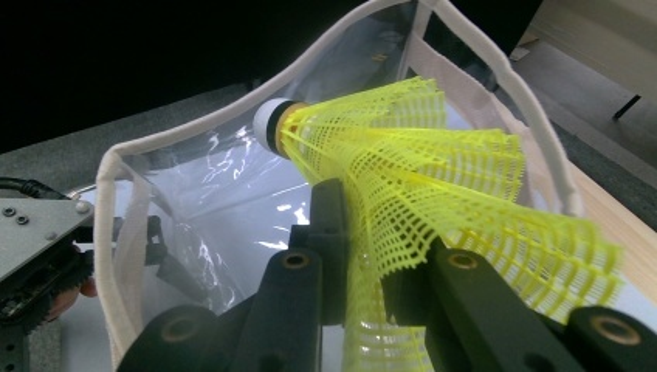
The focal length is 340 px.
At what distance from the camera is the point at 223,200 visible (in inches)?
14.83

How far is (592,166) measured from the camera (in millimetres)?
1295

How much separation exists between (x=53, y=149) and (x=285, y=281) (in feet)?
4.789

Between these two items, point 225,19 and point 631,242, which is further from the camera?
point 225,19

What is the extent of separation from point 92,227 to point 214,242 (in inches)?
5.85

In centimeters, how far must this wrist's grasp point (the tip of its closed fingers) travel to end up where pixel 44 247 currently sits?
17.2

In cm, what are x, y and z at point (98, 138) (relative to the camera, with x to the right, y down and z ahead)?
(-81.7, -16.6, 118.9)

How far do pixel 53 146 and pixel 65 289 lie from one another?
4.154 ft

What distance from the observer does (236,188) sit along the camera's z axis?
0.387 meters

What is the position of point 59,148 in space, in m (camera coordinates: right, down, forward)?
(-0.941, -0.131, 1.170)

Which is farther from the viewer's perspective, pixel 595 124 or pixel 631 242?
pixel 595 124

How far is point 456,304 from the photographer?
6.1 centimetres

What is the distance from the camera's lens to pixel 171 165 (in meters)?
0.408

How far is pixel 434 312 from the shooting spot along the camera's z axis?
7.3cm

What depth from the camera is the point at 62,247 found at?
0.659 ft

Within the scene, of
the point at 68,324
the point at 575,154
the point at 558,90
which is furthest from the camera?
the point at 558,90

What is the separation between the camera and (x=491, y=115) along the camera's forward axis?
0.228 metres

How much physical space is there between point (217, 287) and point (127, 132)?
112.4 centimetres

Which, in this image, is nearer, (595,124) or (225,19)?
(225,19)

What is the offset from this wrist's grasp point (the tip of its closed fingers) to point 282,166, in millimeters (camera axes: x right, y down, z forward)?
(-63, -29, 293)

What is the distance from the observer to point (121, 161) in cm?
17.1

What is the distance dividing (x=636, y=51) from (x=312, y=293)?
62.27 inches

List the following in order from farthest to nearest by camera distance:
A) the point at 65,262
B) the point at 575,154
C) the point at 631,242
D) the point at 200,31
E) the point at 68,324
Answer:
the point at 575,154, the point at 200,31, the point at 631,242, the point at 68,324, the point at 65,262

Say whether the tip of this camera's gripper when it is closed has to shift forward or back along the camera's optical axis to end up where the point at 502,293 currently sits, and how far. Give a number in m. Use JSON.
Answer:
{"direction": "back", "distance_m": 0.051}

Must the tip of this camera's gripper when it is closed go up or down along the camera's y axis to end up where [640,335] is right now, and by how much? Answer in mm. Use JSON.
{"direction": "down", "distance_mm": 18}

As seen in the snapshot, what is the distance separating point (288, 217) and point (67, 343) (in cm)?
22.0

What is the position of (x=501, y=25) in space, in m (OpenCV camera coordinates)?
(0.539, -0.498, 1.041)
